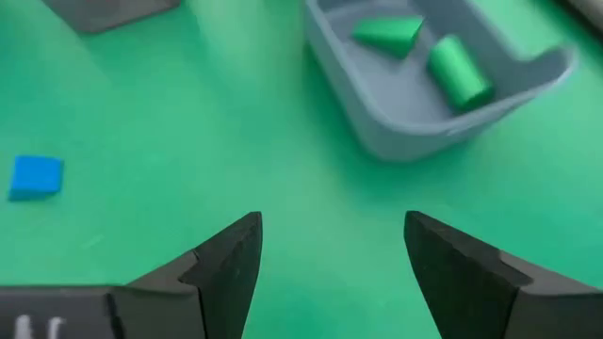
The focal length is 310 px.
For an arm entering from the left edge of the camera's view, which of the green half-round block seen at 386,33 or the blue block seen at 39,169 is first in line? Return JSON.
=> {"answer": "the blue block"}
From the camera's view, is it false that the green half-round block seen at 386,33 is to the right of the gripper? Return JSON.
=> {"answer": "no"}
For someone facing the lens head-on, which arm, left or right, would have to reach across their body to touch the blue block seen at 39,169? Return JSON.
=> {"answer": "left"}
